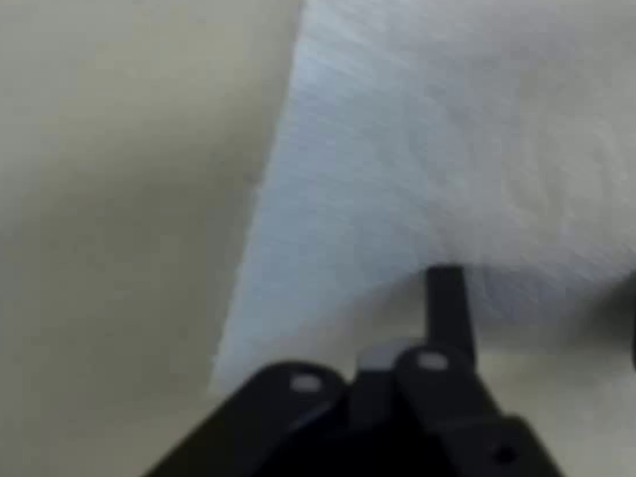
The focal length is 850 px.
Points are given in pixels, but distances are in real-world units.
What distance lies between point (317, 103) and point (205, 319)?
55mm

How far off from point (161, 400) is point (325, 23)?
95 millimetres

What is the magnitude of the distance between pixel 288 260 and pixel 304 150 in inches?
0.97

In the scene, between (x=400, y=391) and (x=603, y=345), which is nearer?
(x=400, y=391)

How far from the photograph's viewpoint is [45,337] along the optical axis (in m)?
0.18

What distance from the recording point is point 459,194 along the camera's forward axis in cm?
15.2

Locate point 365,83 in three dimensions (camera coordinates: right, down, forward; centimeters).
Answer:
(0.8, -2.6, 14.2)

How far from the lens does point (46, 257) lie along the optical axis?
17.0 cm

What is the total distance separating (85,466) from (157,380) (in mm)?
34

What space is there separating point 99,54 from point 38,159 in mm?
25

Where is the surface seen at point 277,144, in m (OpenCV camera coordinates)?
(-0.007, -0.017, 0.151)

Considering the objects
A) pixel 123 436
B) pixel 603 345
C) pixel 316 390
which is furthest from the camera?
pixel 123 436

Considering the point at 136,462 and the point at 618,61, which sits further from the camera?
the point at 136,462

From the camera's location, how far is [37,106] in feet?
0.50

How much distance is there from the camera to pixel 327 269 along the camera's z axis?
0.540ft

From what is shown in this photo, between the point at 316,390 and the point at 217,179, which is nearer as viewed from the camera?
the point at 316,390

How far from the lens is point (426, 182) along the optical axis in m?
0.15

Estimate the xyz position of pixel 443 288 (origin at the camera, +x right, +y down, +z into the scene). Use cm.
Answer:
(2.3, 0.9, 15.3)

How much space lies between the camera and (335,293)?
167 mm

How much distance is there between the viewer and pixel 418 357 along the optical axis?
4.97 inches

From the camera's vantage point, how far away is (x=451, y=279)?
15.6 cm

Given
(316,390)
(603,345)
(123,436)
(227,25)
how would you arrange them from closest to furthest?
(316,390) < (227,25) < (603,345) < (123,436)

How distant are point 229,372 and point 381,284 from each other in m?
0.04
